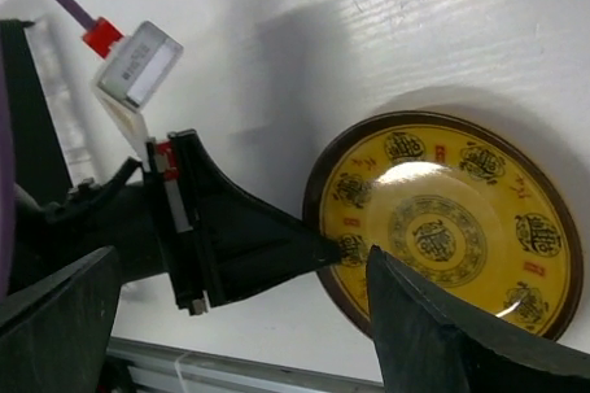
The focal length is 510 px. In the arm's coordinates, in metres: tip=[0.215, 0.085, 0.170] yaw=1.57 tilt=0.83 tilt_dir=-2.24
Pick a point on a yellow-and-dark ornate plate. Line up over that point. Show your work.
Yellow-and-dark ornate plate: at (425, 186)
Going straight down, the gripper lands at: (450, 143)
Offset right in the picture ≈ -0.011 m
Offset up in the picture ≈ -0.027 m
Picture right, in the arm's axes = (cos(yaw), sin(yaw)) = (cos(1.57), sin(1.57)) = (0.001, 1.000)
Picture up, in the arm's axes = (-sin(yaw), cos(yaw)) = (-1.000, 0.001)
Move = offset right × picture right + offset up × picture up = -0.011 × (0.001, 1.000) + (-0.027) × (-1.000, 0.001) = (0.027, -0.011) m
New position = tip + move = (0.215, 0.085) + (0.027, -0.011) = (0.242, 0.074) m
Distance to move = √(0.027² + (-0.011)²) = 0.029 m
Lined up before moving (within 0.02 m)? 0.029 ≥ 0.02, so no
